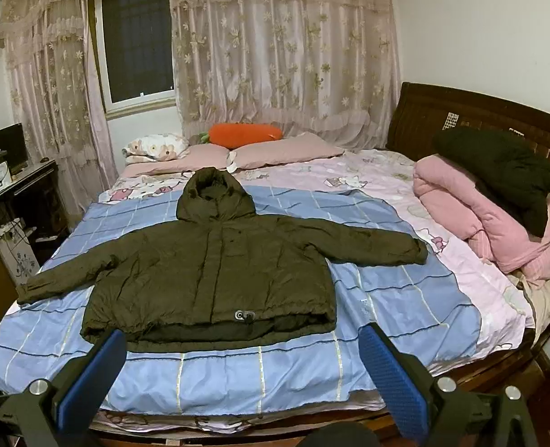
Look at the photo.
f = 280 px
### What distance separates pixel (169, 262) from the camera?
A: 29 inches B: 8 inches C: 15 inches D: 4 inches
A: 29 inches

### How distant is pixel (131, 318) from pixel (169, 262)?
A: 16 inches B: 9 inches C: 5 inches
B: 9 inches

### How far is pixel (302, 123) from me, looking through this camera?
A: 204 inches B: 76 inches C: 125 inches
B: 76 inches

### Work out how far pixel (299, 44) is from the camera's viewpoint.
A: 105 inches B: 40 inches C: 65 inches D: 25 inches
C: 65 inches

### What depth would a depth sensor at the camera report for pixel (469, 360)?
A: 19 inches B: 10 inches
A: 19 inches

